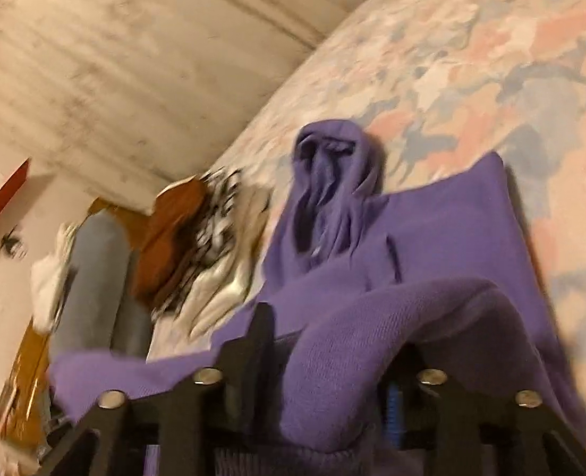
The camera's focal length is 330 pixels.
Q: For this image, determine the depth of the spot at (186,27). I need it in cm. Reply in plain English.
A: The spot at (186,27) sits 125.8 cm from the camera.
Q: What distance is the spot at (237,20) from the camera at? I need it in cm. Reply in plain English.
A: The depth of the spot at (237,20) is 124.8 cm.
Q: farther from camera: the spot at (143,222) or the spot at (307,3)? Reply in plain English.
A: Between the spot at (307,3) and the spot at (143,222), the one that lies farther from the camera is the spot at (143,222).
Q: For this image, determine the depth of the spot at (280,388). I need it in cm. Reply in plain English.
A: The distance between the camera and the spot at (280,388) comes out to 8.7 cm.
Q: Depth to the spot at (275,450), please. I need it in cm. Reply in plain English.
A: The distance between the camera and the spot at (275,450) comes out to 7.6 cm.
